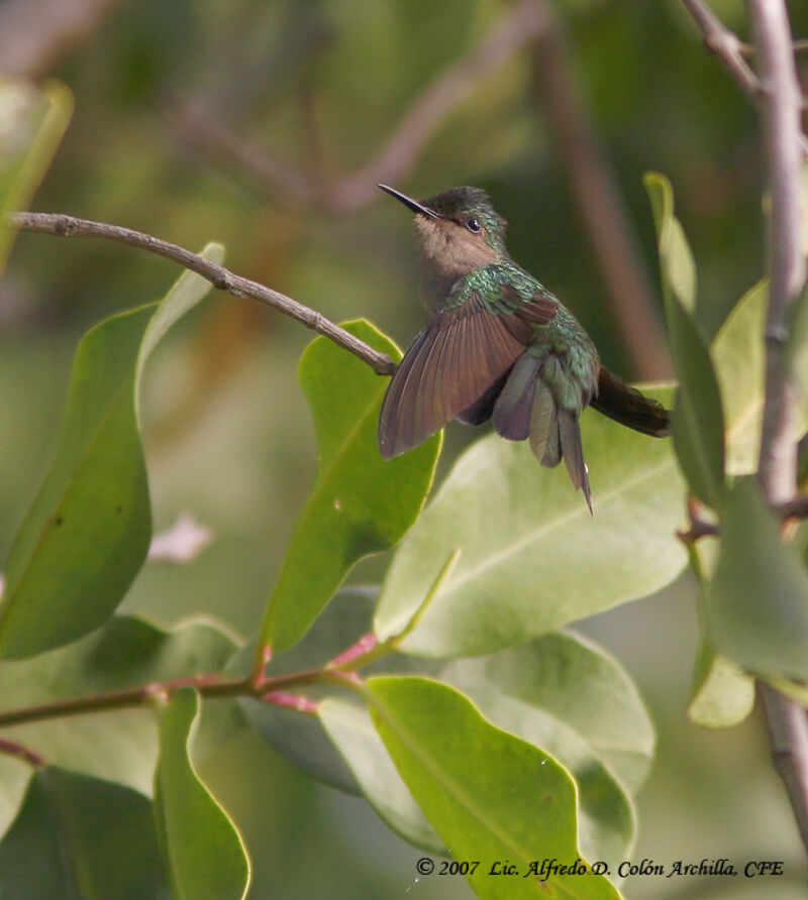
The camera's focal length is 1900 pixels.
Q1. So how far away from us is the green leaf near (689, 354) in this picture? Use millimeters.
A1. about 357 millimeters

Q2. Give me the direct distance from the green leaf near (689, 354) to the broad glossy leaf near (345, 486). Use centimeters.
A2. about 10.4 centimeters

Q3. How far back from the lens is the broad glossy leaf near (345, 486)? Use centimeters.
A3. about 43.2 centimeters

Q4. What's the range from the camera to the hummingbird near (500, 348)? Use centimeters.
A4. about 43.1 centimeters

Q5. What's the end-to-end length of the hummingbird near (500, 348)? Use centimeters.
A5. about 8.8 centimeters

